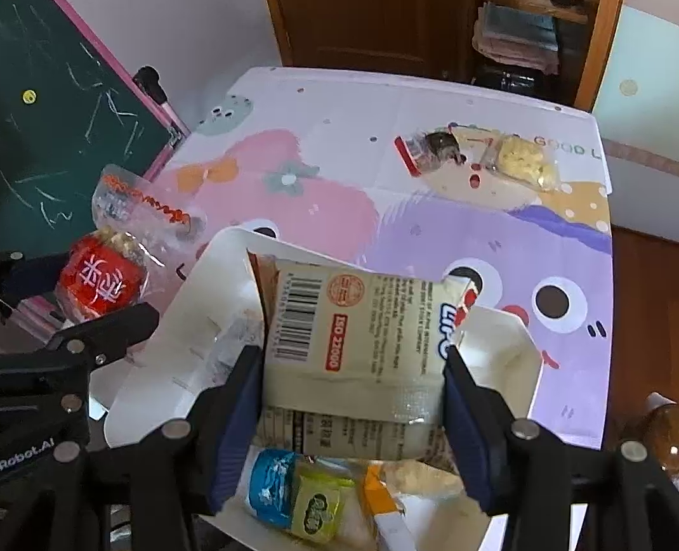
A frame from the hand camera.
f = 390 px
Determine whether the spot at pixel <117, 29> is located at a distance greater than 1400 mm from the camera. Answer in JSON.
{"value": false}

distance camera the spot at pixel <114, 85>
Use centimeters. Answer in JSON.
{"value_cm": 65.7}

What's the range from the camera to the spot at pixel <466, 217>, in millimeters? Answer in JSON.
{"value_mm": 436}

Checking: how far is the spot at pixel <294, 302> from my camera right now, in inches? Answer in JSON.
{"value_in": 4.6}

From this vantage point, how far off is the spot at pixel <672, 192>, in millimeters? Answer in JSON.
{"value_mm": 879}

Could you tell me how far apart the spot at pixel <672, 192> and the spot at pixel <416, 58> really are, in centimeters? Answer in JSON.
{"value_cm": 113.8}

